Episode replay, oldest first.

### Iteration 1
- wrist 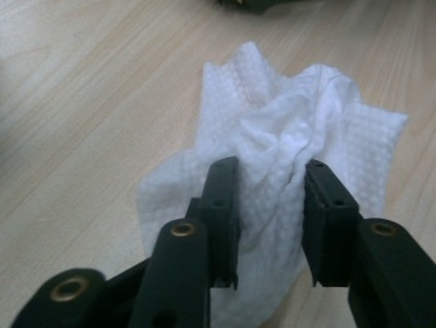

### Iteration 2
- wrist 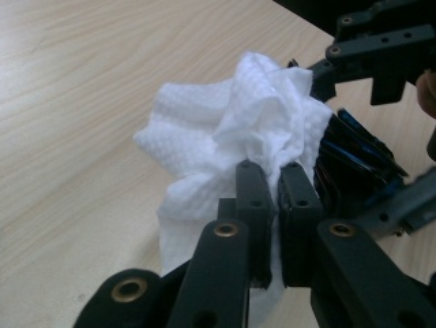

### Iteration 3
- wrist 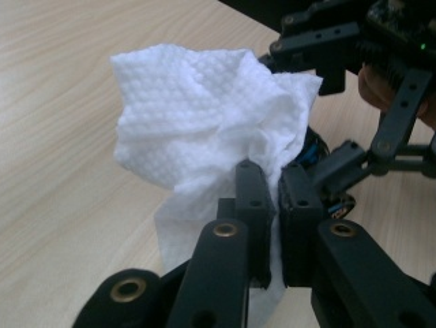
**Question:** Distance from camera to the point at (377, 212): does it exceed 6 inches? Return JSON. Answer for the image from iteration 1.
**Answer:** {"estimate": false}

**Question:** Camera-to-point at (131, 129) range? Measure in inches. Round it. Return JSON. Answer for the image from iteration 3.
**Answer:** {"estimate_in": 4}

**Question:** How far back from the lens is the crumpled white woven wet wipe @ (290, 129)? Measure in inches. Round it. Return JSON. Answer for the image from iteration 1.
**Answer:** {"estimate_in": 4}

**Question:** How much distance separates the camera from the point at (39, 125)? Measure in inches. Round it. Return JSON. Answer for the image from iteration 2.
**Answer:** {"estimate_in": 8}

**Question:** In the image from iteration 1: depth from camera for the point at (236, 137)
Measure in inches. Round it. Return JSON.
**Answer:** {"estimate_in": 4}

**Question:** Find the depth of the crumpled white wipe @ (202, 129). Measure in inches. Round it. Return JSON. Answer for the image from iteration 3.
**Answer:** {"estimate_in": 4}

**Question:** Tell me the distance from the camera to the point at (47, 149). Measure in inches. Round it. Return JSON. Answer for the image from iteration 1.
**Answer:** {"estimate_in": 5}

